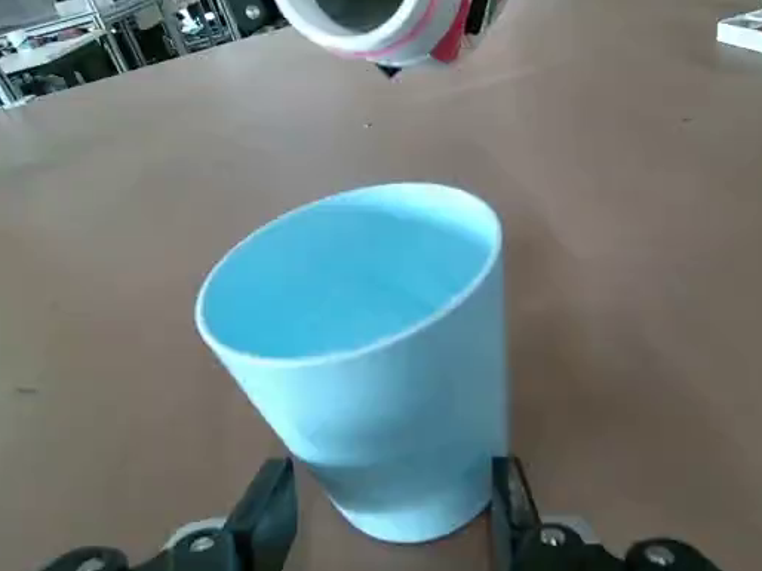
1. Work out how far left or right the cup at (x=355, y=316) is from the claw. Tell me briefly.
Around 1.4 cm to the left.
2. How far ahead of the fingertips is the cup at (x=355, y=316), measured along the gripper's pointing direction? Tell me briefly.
2.9 cm more.
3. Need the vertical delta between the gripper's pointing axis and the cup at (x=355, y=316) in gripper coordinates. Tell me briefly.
Go 3.9 cm up.
